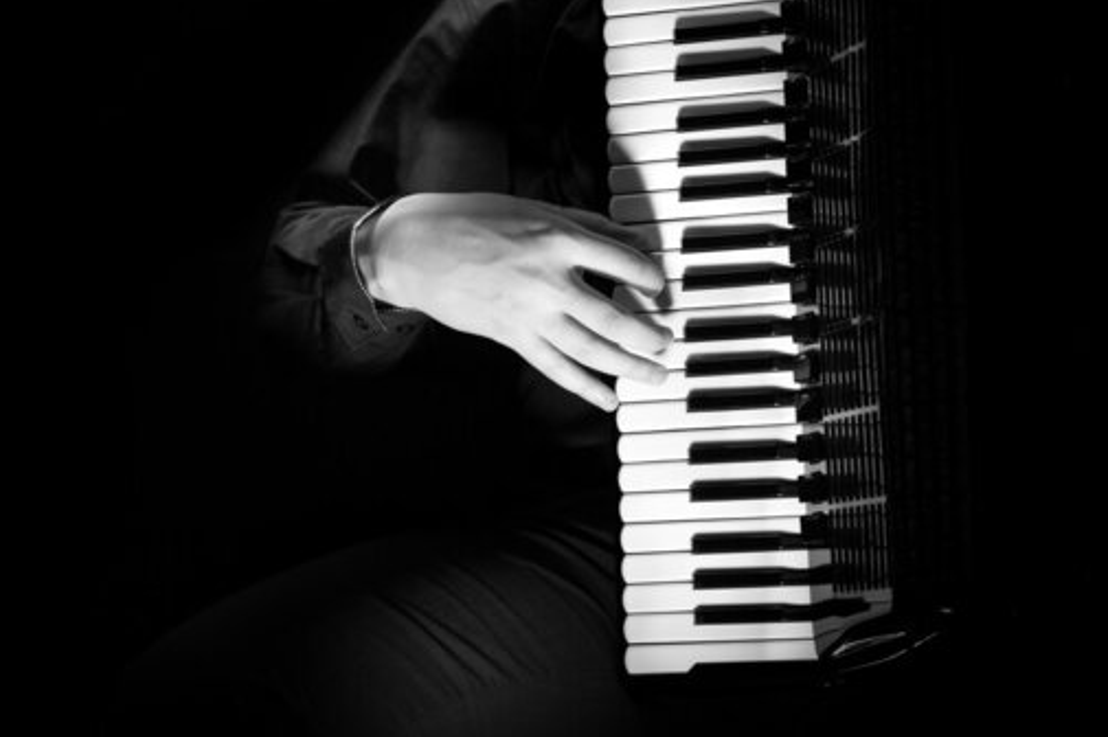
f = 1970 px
Query: Tell me the distance from the viewpoint to the white piano key at (x=744, y=630).
Result: 1192 mm
Query: what depth is the black piano key at (x=777, y=613) at
Result: 1179 mm
Query: So how far away from us is point (x=762, y=216) in this picture?
Result: 1168 mm
Query: If you measured from the camera, would point (x=332, y=661) or point (x=867, y=58) be closer?
Result: point (x=867, y=58)
Query: Guess how far point (x=279, y=117) is from the lens.
Result: 1571 mm
Query: What's the length of the vector from point (x=762, y=216) to point (x=332, y=661)?
Result: 425 mm
